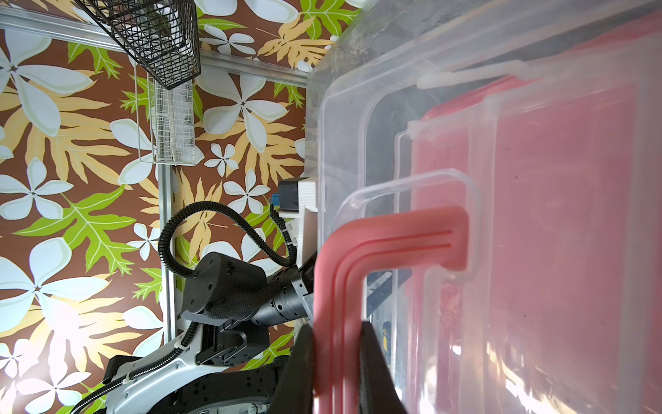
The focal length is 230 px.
Of the point at column 382, row 36 and the point at column 152, row 218, which has the smaller depth?
A. the point at column 382, row 36
B. the point at column 152, row 218
A
Let me know the depth of the point at column 149, row 374.
A. 86.7 inches
B. 12.2 inches
C. 45.1 inches
D. 23.4 inches
B
Which is farther from the spot the photo was taken from, the point at column 139, row 343 or the point at column 337, row 303?
A. the point at column 139, row 343
B. the point at column 337, row 303
A
